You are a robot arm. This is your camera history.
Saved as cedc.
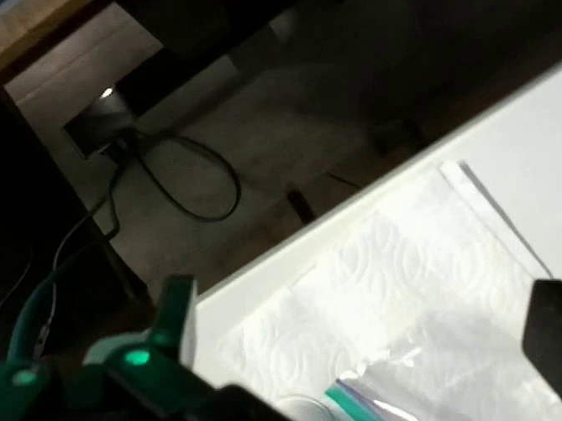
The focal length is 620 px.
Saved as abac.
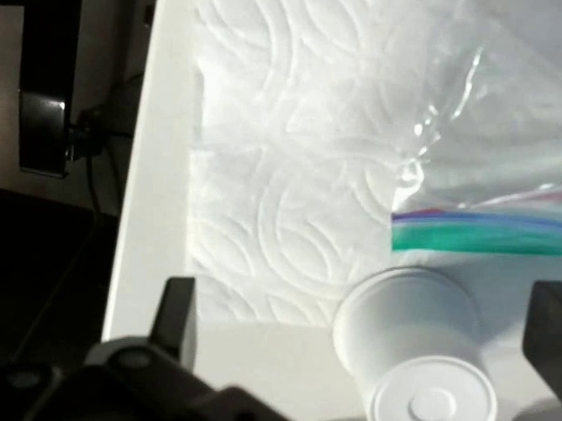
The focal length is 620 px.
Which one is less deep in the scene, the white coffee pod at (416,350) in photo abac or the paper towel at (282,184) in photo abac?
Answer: the white coffee pod
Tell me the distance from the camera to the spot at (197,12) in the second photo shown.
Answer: 0.20 m
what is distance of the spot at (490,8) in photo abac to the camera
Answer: 0.20 m
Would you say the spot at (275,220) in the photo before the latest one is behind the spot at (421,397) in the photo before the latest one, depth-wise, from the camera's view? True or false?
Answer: true
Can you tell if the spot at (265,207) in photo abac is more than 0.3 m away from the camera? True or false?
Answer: false
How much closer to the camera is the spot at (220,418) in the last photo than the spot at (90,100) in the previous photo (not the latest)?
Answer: 1.27 m
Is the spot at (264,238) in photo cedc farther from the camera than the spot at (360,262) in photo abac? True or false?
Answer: true
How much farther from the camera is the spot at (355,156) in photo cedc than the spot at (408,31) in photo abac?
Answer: 1.15 m
